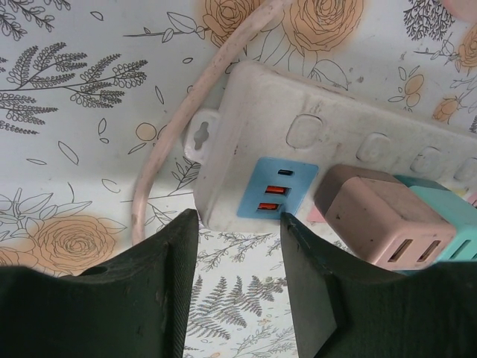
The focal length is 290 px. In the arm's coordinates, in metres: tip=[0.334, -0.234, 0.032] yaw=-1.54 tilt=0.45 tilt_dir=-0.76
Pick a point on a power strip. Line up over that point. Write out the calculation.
Power strip: at (287, 121)
Spot straight below the gripper: (238, 216)
Offset right in the image ≈ 0.019 m
Offset up in the image ≈ 0.051 m
Image right, in the arm's axes = (cos(yaw), sin(yaw)) = (cos(-1.54), sin(-1.54)) = (0.031, -1.000)
Image up, in the arm's axes = (-sin(yaw), cos(yaw)) = (1.000, 0.031)
Move = offset right * image right + offset up * image up = 0.019 * (0.031, -1.000) + 0.051 * (1.000, 0.031) = (0.052, -0.017) m
Goal = tip + move = (0.334, -0.234) + (0.052, -0.017) = (0.386, -0.251) m
Distance to move = sqrt(0.052^2 + (-0.017)^2) = 0.055 m
Already lined up (within 0.02 m)? 0.055 >= 0.02, so no
